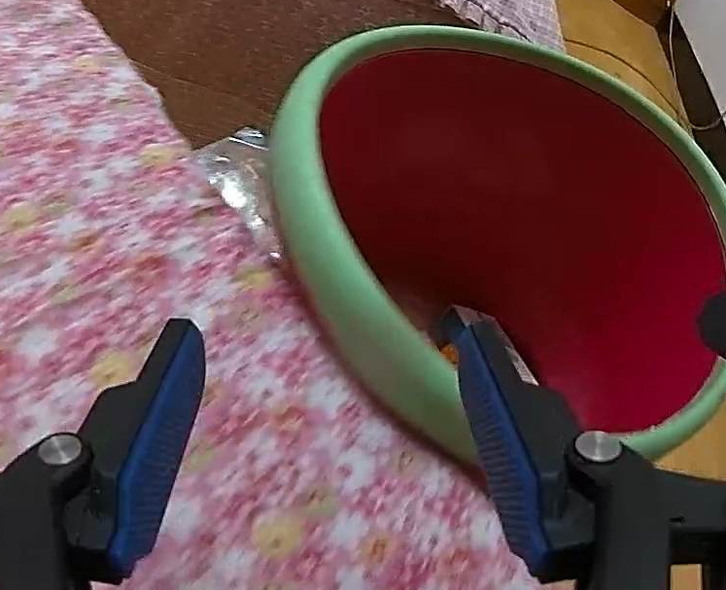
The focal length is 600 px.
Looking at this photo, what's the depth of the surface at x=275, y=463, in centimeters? 17.1
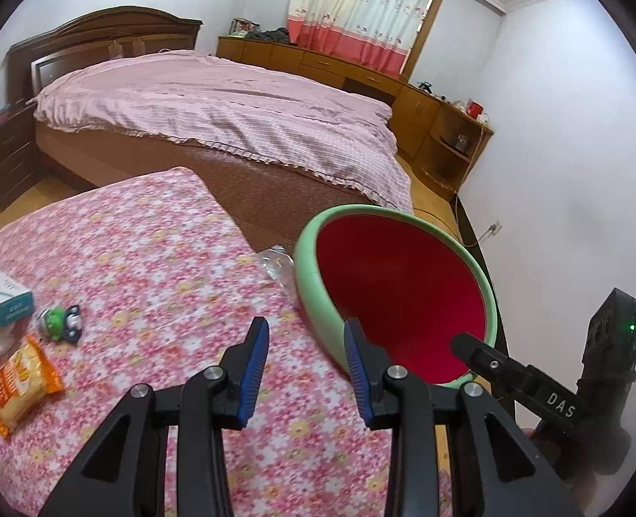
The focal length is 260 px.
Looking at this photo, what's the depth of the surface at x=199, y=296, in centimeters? 18.4
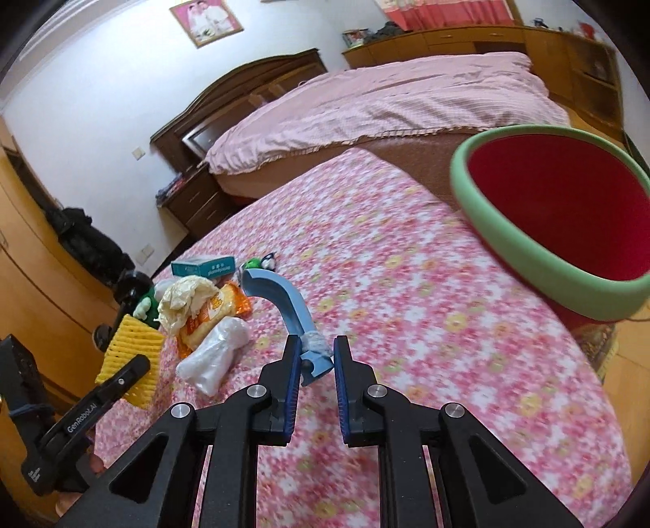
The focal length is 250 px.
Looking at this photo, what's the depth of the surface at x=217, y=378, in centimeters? 17.6
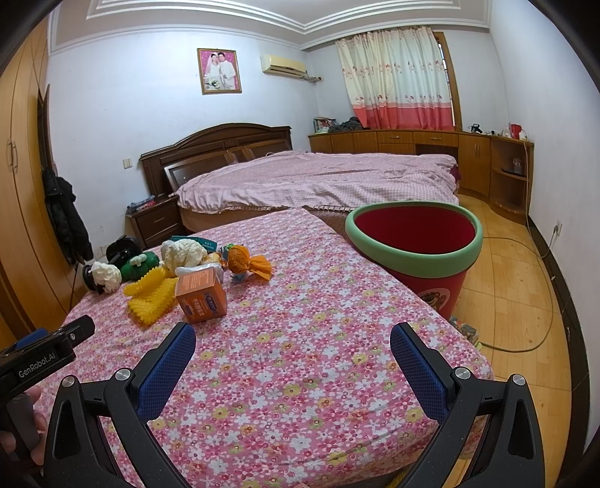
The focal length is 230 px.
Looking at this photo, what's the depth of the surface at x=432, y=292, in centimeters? 29.4
